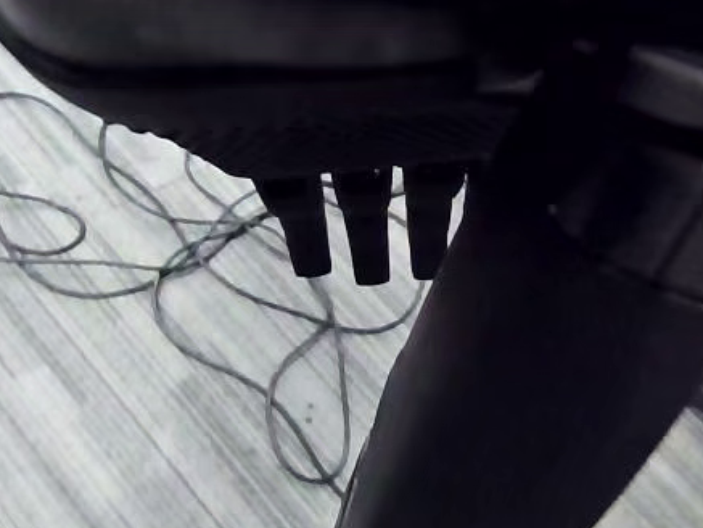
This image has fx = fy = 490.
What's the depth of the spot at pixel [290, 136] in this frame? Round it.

About 7cm.

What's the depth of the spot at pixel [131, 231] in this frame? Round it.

About 71cm.

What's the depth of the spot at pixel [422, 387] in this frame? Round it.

About 8cm.

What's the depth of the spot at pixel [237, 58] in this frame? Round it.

About 6cm.

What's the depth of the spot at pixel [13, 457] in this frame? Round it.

About 54cm.

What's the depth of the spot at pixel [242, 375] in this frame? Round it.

About 64cm.

